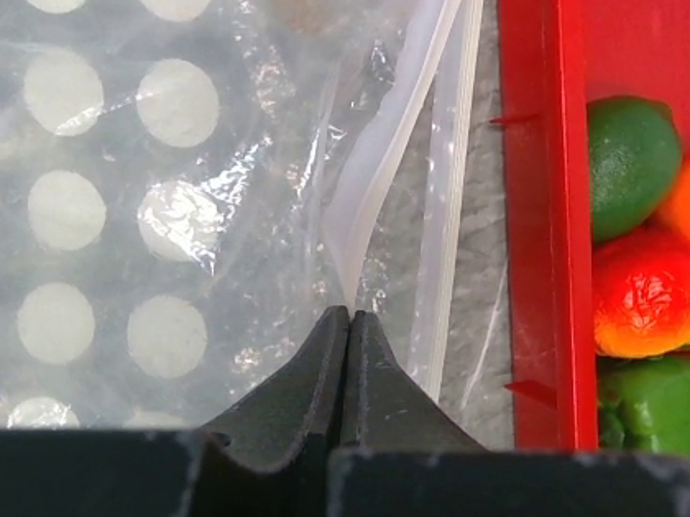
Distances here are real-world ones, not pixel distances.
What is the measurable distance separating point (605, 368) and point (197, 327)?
0.695 ft

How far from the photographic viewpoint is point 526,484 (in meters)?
0.032

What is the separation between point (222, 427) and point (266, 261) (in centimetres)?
23.6

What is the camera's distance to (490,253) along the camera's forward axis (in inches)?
14.01

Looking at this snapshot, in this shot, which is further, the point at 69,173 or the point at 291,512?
the point at 69,173

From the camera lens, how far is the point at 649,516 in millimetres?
30

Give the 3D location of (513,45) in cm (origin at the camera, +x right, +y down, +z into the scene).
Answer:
(8.8, -11.1, 32.8)

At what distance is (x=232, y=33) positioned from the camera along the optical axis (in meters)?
0.301

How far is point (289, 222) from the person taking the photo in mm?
317

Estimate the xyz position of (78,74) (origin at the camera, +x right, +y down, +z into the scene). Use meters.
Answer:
(-0.115, -0.079, 0.280)

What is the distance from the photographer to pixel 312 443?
75 mm

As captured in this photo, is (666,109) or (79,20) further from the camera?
(666,109)

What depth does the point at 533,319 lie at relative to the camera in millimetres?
333

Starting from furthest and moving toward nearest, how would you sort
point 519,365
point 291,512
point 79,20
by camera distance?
1. point 519,365
2. point 79,20
3. point 291,512

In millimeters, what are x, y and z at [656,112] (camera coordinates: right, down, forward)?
(158, -74, 315)

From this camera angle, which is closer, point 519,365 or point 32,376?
point 32,376

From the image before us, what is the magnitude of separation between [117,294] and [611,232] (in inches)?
9.45

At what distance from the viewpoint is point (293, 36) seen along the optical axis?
0.311 metres

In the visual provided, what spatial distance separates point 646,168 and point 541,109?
0.061m

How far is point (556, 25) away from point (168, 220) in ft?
0.633

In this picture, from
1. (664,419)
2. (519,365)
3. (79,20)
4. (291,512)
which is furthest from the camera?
(519,365)

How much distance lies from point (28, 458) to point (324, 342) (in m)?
0.088

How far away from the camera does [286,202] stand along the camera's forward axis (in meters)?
0.316
